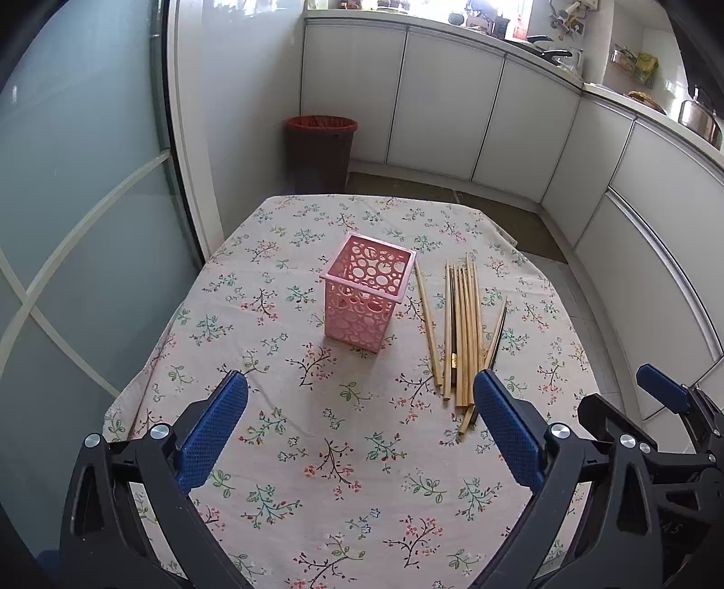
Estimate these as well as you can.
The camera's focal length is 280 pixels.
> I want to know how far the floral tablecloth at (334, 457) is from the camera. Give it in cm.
approx. 23.5 cm
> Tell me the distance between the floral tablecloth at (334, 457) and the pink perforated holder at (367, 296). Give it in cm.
approx. 15.8 cm
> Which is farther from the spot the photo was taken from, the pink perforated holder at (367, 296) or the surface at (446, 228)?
the surface at (446, 228)
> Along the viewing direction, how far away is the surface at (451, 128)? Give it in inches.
approx. 38.5 in
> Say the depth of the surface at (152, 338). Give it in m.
approx. 0.305 m
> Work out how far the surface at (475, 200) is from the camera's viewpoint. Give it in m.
approx. 1.184 m
